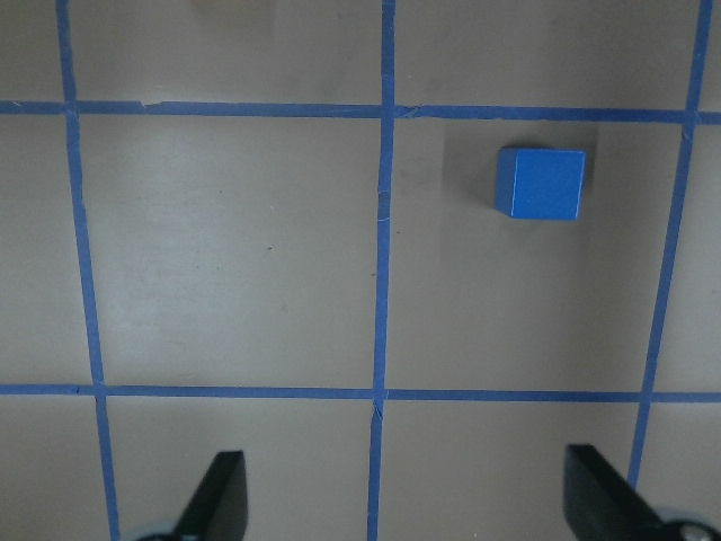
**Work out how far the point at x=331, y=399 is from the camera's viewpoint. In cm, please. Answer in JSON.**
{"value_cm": 46.6}

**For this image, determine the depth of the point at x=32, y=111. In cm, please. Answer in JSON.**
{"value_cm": 40.7}

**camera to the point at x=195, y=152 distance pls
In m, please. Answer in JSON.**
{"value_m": 0.416}

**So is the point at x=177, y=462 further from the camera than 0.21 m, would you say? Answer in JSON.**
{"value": true}

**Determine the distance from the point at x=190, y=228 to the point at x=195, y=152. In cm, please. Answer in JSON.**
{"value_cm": 6.1}

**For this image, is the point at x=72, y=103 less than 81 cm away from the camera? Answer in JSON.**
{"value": true}

